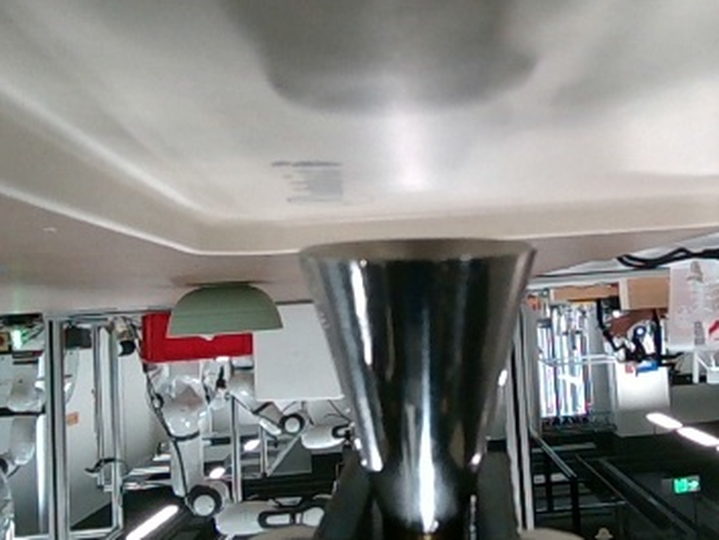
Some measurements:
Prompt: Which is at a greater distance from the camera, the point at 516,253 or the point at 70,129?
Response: The point at 70,129 is further away.

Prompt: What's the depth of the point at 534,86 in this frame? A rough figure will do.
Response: About 5 inches.

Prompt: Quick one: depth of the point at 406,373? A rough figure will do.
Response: Roughly 5 inches from the viewpoint.

